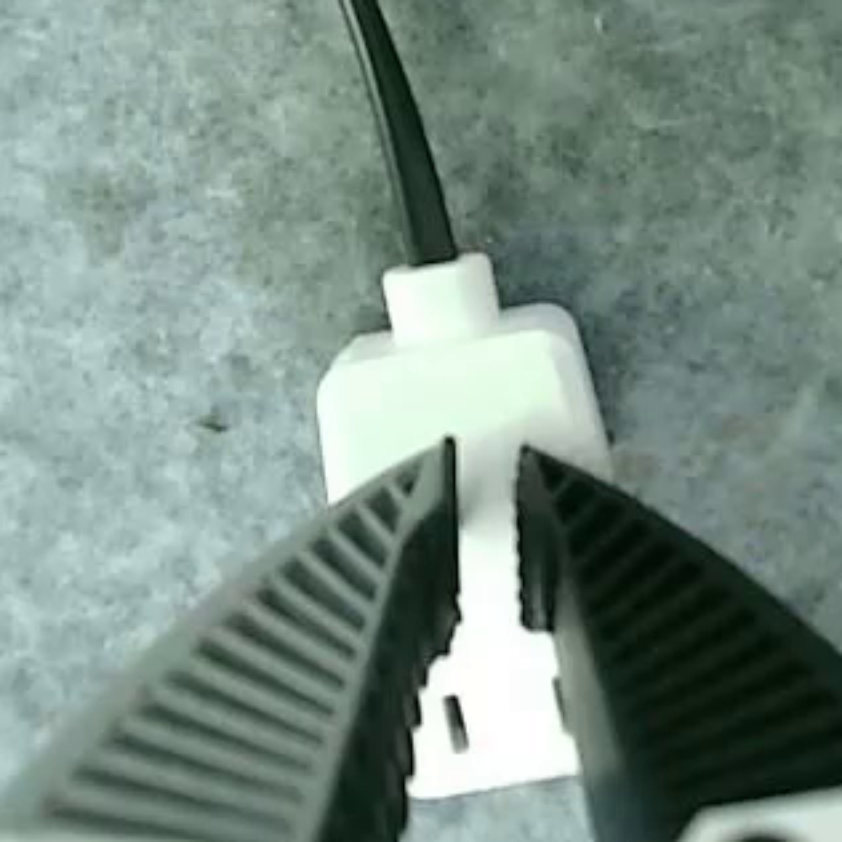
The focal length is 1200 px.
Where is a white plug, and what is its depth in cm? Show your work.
Location: (496, 379)
Opposite edges: (424, 268), (534, 779)
Size in the image = √((534 − 424)² + (779 − 268)²) = 523 px
Actual size ≈ 5.3 cm
Depth = focal length × actual size / size in the image = 1200 × 5.3 / 523 = 12.2 cm
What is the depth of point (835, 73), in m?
0.119
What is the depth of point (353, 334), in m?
0.127
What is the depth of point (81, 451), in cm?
13.0
